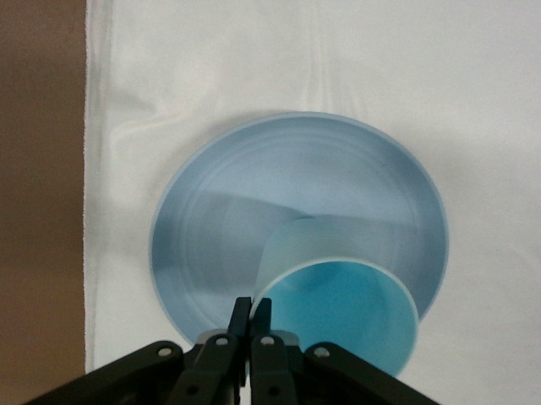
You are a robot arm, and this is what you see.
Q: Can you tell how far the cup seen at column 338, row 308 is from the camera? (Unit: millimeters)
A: 203 mm
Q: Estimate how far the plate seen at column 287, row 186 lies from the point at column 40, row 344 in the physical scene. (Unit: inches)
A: 9.1 in
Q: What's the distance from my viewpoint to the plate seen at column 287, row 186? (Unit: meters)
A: 0.218 m
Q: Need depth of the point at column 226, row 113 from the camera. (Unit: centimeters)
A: 20.5 cm
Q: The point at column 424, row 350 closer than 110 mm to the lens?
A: no
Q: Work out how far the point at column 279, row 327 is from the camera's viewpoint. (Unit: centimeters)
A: 19.4 cm
